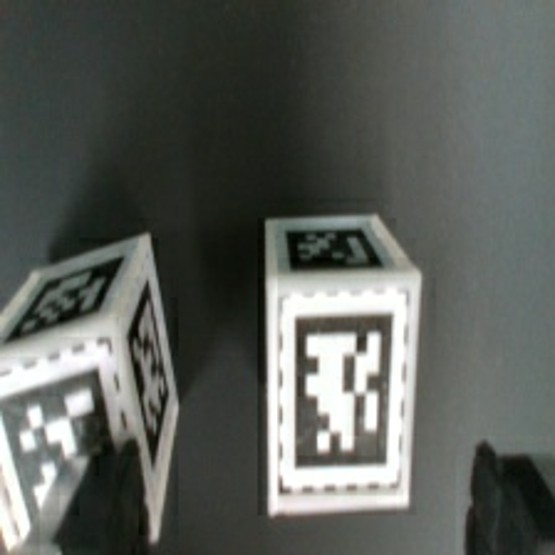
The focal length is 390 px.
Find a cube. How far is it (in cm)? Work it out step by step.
Position in the image: (343, 298)
Endpoints: (268, 365), (415, 365)
Apparent size = 415 - 268 = 147 px
Physical size ≈ 3.0 cm
Distance from the camera = focal length * physical size / apparent size = 390 * 3.0 / 147 = 8.0 cm
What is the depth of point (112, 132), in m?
0.099
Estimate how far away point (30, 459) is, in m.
0.080
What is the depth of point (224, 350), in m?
0.111
